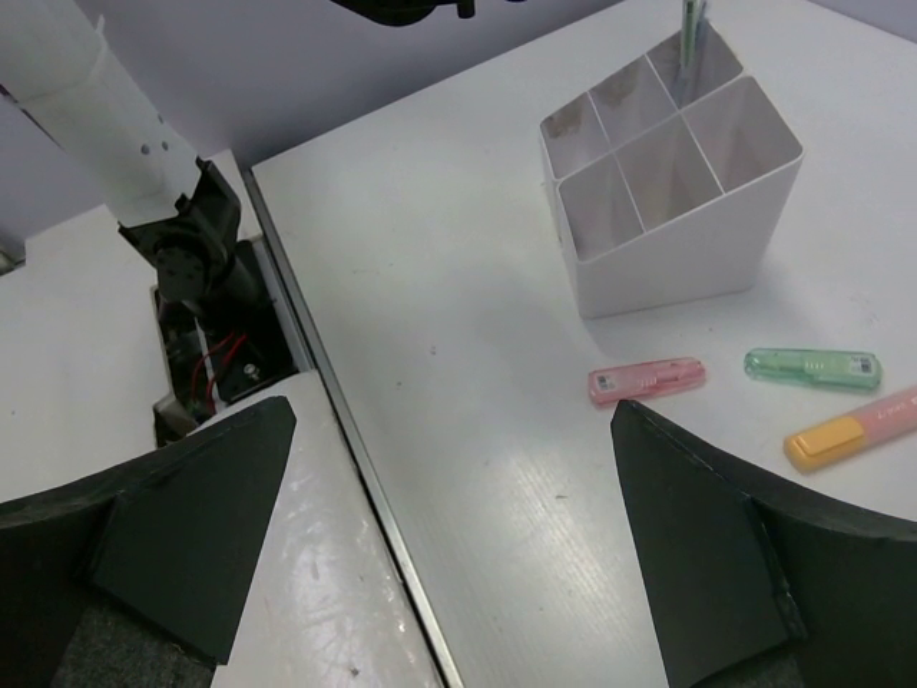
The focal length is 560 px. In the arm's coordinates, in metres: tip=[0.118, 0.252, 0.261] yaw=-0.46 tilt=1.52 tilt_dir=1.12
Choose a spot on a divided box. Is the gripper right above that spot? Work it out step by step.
Divided box: pixel (674, 251)
Going straight down, the gripper lands at: (545, 613)
Error right in the picture ≈ 0.115 m
Error up in the picture ≈ 0.219 m
Picture right, in the arm's axes = (cos(yaw), sin(yaw)) = (cos(-0.46), sin(-0.46)) = (0.896, -0.444)
Picture up, in the arm's axes = (-sin(yaw), cos(yaw)) = (0.444, 0.896)
Move = error right × picture right + error up × picture up = 0.115 × (0.896, -0.444) + 0.219 × (0.444, 0.896) = (0.200, 0.145) m
New position = tip + move = (0.118, 0.252) + (0.200, 0.145) = (0.318, 0.397) m
Length of the move = √(0.200² + 0.145²) = 0.247 m
Lined up (within 0.02 m)? 0.247 ≥ 0.02, so no
